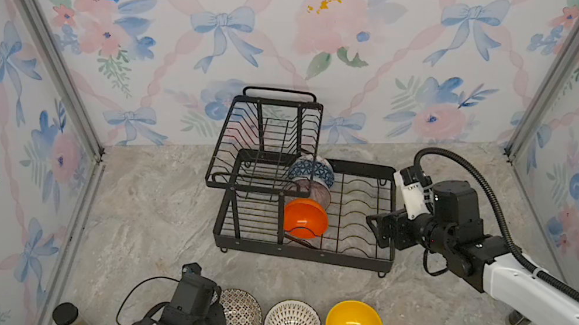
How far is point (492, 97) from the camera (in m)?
1.14
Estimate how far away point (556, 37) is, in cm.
100.5
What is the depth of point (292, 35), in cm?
101.0
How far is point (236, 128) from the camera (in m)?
0.93
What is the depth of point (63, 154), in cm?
110.2
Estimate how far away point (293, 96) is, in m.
0.98
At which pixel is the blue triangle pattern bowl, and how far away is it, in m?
(313, 167), 1.125 m
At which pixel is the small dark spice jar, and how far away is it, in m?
(66, 314), 0.818 m
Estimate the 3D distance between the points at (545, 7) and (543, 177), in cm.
42.2
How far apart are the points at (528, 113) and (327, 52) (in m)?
0.57
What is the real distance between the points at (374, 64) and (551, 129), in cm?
48.5
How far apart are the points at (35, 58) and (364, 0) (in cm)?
74.2
